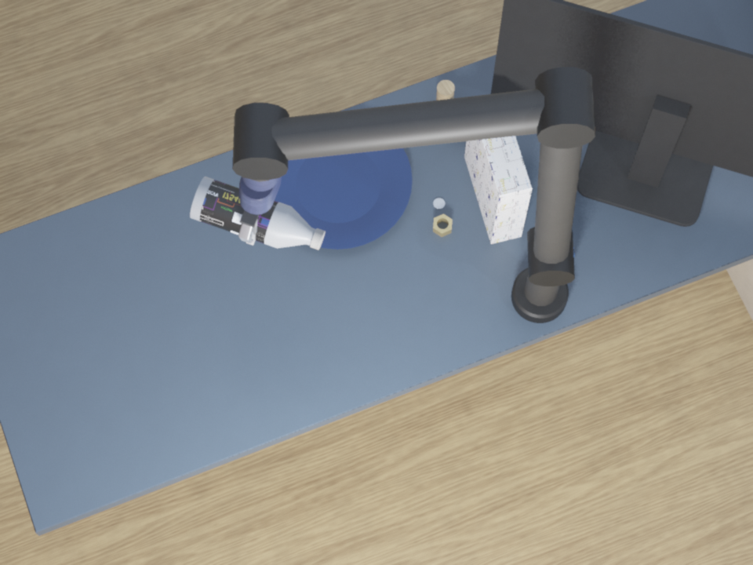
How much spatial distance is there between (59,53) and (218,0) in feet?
1.353

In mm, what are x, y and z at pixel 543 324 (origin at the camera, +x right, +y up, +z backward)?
(285, -71, -2551)

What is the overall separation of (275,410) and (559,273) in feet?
1.743

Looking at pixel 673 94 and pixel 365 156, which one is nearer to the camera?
pixel 673 94

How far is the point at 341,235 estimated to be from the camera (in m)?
2.596

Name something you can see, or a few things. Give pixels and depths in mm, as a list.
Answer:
- bottle (271, 224): 2207 mm
- cylinder (445, 90): 2652 mm

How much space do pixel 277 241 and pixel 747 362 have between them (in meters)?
1.556

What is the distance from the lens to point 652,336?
3.418 m

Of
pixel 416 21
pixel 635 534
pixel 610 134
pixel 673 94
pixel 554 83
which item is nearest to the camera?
pixel 554 83

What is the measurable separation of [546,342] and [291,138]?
158.9 cm

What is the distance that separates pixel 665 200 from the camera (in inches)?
103.03

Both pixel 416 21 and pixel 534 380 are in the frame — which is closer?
pixel 534 380

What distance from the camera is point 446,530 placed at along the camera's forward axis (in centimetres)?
326.8

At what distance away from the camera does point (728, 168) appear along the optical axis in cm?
253.4

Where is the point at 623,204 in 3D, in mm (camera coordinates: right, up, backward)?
(431, 136, -2615)

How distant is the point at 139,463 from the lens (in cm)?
247.2

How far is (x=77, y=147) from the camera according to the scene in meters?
3.590

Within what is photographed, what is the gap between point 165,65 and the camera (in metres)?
3.665
